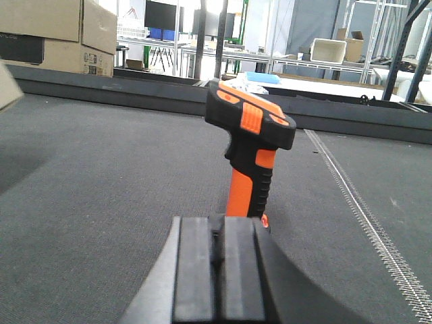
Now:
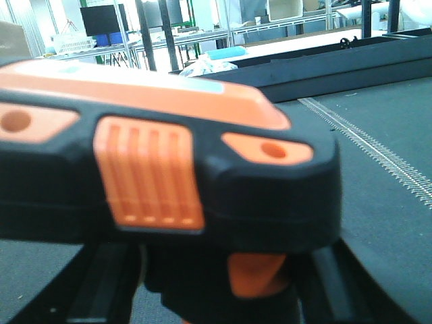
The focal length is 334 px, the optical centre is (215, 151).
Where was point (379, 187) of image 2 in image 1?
[325, 185]
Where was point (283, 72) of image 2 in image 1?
[298, 106]
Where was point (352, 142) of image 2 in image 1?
[324, 161]
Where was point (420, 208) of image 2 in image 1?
[341, 198]
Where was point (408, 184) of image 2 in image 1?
[342, 188]
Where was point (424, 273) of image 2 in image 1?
[325, 219]
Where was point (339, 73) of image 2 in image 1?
[338, 119]
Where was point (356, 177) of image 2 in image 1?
[316, 178]
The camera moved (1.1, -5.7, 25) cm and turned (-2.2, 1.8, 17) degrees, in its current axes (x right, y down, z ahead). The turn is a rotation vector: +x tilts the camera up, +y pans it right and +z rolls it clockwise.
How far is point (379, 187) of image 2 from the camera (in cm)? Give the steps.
Match in image 1: (325, 185)
Lens distortion: small
Corrected for the turn = (325, 185) rotated by (2.2, -1.8, -17) degrees = (317, 140)
Shift in x = 317 - 379 = -62 px
Pixels from centre = 317 - 215 = 102 px
Depth = (focal length × move right - pixels from centre × move ahead) / shift = (334 × 1.1 - 102 × 25) / (-62) = (367.4 - 2550) / (-62) = -2182.6 / (-62) = 35.2 cm
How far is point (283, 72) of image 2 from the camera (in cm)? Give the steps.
Match in image 1: (298, 106)
Lens distortion: small
Corrected for the turn = (298, 106) rotated by (2.2, -1.8, -17) degrees = (269, 73)
Shift in x = 269 - 283 = -14 px
Pixels from centre = 269 - 215 = 54 px
Depth = (focal length × move right - pixels from centre × move ahead) / shift = (334 × 1.1 - 54 × 25) / (-14) = (367.4 - 1350) / (-14) = -982.6 / (-14) = 70.2 cm
